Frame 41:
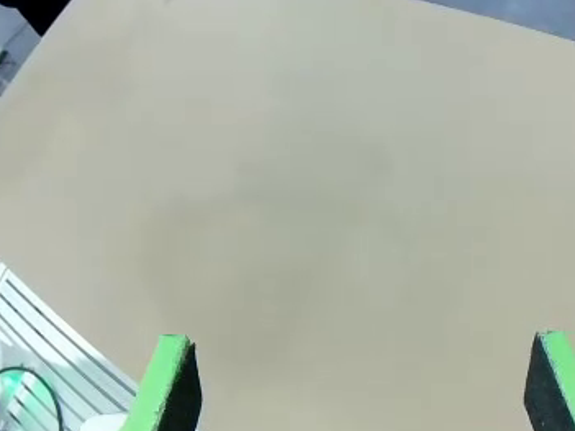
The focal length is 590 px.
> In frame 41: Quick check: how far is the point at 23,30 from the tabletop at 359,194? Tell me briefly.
Best guess: 2696 millimeters.
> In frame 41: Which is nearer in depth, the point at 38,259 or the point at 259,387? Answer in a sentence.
The closer one is the point at 259,387.
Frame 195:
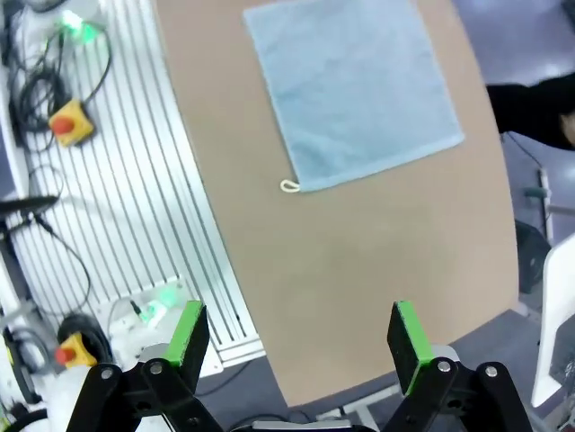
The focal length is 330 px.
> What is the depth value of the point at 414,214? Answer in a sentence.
That's 570 millimeters.
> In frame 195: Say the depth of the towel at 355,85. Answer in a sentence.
I'd say 525 millimeters.
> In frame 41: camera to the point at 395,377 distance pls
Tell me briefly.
567 millimeters or so.
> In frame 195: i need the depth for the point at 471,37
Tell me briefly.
Looks like 1463 millimeters.
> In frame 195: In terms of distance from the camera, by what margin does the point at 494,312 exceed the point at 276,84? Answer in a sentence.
It's 129 millimeters farther away.
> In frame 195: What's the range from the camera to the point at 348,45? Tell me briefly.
Roughly 514 millimeters from the viewpoint.
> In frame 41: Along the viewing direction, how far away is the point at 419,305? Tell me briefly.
587 millimeters or so.
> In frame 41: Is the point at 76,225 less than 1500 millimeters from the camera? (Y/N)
Y
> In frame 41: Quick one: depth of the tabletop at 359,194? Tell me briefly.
About 661 millimeters.
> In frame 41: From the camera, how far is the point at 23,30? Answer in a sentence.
It's 2746 millimeters away.
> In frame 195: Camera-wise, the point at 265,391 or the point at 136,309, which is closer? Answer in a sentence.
That would be the point at 136,309.
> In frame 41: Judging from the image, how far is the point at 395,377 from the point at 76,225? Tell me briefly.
roughly 495 millimeters
